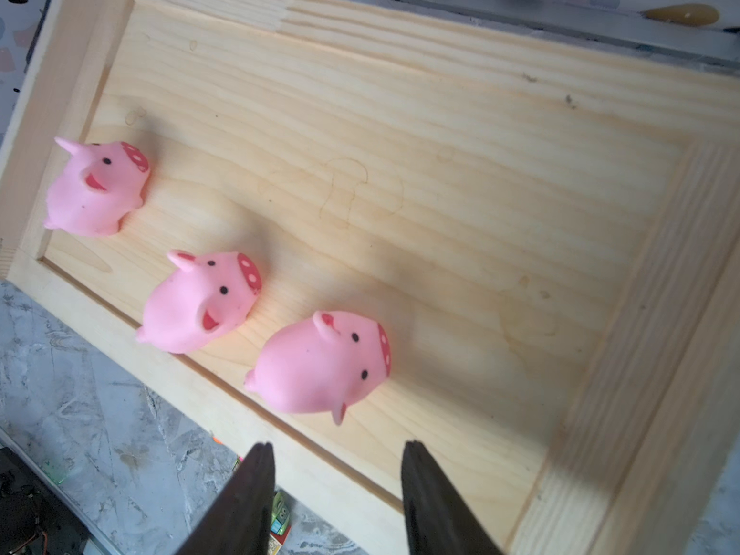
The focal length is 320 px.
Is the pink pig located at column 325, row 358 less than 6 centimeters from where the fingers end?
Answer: Yes
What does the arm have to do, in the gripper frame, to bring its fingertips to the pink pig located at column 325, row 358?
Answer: Left: 0.5 centimeters; up: 2.1 centimeters; forward: 1.7 centimeters
